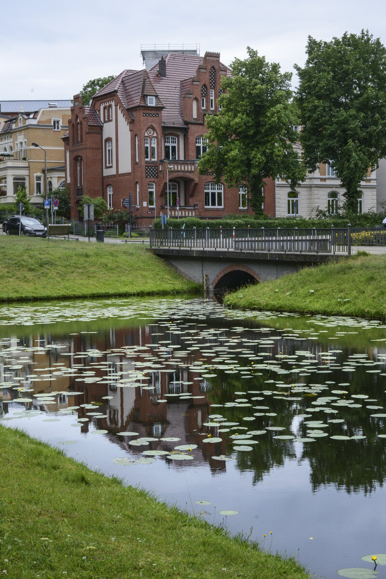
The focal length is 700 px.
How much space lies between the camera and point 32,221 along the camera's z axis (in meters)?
50.9

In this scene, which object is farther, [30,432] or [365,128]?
[365,128]

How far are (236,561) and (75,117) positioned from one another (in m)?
62.4

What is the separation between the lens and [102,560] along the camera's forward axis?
175 inches

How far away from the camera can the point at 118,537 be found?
16.1 feet

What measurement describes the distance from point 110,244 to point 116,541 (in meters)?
37.4

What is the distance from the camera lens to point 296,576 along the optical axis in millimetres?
4648

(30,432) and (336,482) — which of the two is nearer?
(336,482)

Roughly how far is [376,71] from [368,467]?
157 ft

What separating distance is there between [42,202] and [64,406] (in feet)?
233

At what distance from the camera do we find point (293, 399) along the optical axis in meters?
9.84

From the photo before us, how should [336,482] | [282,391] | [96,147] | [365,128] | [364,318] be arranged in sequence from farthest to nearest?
[96,147], [365,128], [364,318], [282,391], [336,482]

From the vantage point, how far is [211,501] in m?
6.22

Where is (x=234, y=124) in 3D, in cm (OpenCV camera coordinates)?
(284, -1121, 4759)

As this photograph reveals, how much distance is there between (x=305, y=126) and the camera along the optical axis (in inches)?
2044

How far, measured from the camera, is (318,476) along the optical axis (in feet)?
22.4

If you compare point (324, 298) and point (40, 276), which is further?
point (40, 276)

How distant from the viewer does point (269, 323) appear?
19828mm

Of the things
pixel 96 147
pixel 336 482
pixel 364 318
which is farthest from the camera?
pixel 96 147

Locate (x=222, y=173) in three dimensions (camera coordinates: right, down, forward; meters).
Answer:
(2.15, -8.40, 50.62)

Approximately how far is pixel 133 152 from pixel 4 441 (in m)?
51.8

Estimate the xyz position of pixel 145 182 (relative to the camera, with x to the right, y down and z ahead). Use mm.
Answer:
(-3864, -8729, 56875)

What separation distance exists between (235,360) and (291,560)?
8.15 m
